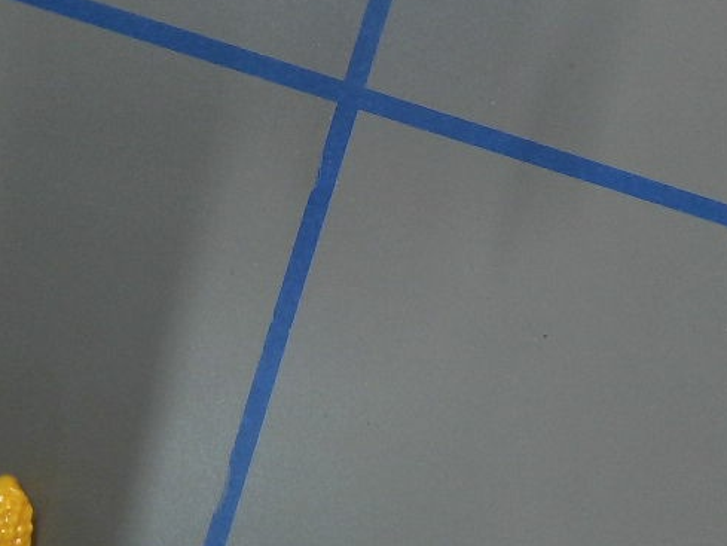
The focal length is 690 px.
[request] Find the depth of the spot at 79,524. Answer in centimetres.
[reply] 31.6
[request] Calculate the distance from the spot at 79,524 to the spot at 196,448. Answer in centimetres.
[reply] 6.6
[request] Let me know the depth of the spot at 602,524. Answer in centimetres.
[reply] 34.5
